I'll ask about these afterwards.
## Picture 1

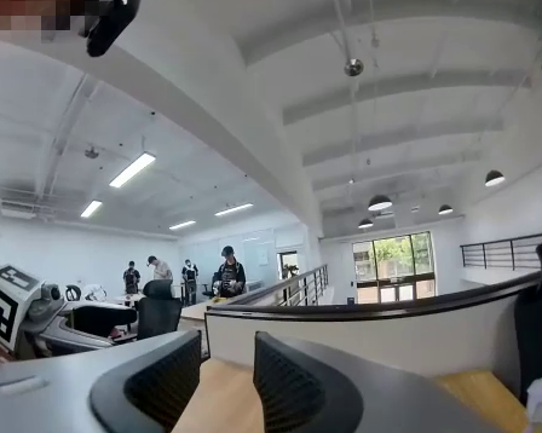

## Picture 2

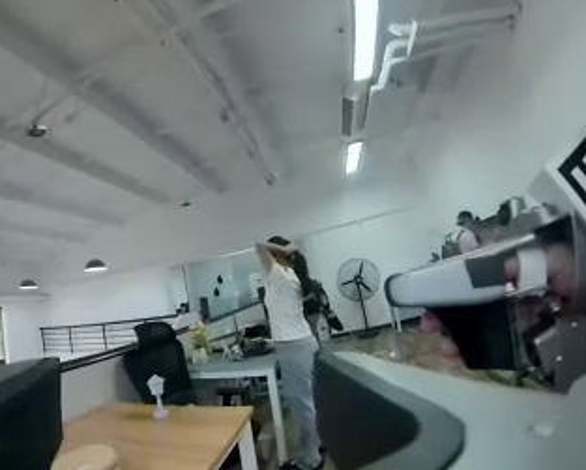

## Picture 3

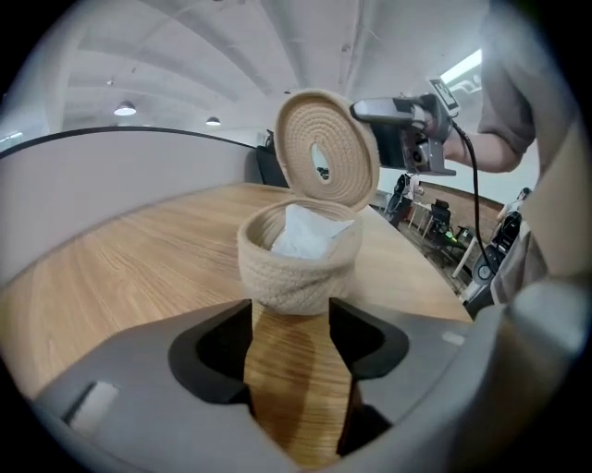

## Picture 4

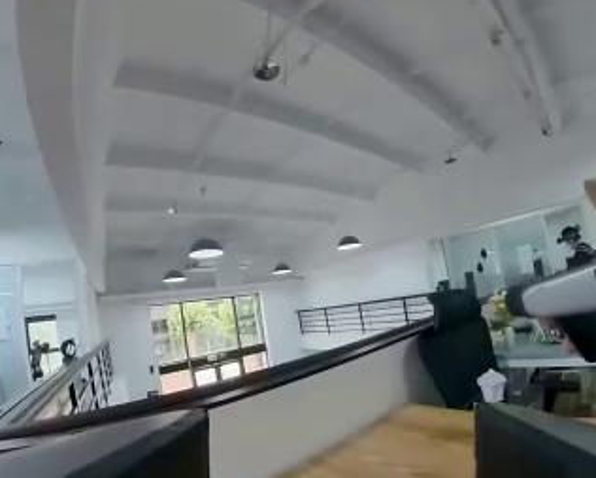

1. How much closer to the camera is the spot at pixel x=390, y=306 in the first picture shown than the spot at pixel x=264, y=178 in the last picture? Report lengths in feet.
15.4 feet
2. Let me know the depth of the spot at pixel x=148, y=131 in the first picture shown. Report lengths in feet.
8.9 feet
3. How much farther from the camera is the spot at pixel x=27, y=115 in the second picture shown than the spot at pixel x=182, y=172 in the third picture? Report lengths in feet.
6.0 feet
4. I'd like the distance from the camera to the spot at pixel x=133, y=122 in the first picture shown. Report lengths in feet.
8.0 feet
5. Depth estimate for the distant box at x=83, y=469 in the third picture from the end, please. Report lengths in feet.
1.7 feet
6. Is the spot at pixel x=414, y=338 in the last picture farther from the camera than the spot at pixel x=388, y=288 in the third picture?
yes
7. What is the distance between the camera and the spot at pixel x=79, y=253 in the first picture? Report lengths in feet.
11.7 feet
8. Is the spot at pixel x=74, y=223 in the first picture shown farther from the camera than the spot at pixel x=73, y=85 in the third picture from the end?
yes
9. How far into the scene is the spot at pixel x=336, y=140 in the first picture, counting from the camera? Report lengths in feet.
13.7 feet
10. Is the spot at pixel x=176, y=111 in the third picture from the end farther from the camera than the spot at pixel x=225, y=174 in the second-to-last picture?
yes
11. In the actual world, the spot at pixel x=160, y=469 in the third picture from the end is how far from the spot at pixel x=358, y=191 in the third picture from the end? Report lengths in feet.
19.7 feet
